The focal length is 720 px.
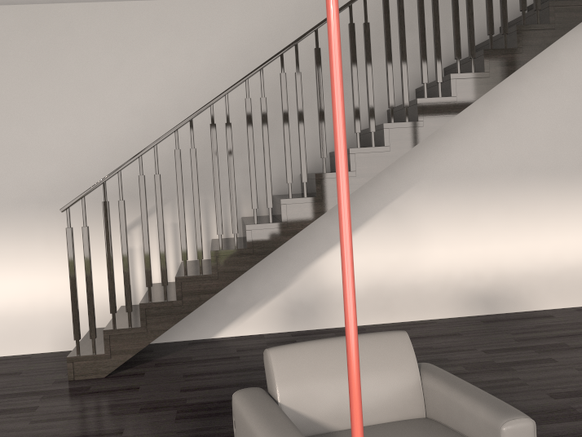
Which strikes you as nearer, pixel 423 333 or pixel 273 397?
pixel 273 397

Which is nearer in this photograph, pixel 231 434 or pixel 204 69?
pixel 231 434

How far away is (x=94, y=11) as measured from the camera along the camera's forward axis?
6205mm

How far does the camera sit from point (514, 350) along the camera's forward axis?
5.42 meters

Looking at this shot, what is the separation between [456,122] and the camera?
6.59 metres

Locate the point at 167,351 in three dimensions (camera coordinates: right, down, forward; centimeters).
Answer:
(-103, 111, 609)

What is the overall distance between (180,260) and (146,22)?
210 cm

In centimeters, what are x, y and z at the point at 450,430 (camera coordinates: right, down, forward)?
(62, 83, 284)

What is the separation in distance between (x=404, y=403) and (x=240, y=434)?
0.70m

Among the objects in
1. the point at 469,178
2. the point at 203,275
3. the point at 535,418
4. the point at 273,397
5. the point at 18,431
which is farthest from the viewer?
the point at 469,178

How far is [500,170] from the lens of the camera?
665 centimetres

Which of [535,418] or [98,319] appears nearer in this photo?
[535,418]

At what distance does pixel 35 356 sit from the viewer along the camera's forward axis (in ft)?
20.4

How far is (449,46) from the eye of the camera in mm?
6534

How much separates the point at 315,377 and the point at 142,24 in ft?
13.9

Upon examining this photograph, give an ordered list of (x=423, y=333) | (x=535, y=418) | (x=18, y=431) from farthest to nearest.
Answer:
(x=423, y=333) > (x=18, y=431) > (x=535, y=418)

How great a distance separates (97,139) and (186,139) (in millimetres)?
762

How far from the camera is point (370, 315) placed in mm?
6612

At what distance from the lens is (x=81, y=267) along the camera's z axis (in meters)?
6.33

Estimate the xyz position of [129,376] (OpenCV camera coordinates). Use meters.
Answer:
(-1.20, 1.17, 5.41)

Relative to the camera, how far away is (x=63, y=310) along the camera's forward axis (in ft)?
20.8

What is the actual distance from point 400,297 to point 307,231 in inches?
41.3

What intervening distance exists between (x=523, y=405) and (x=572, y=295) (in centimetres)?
290
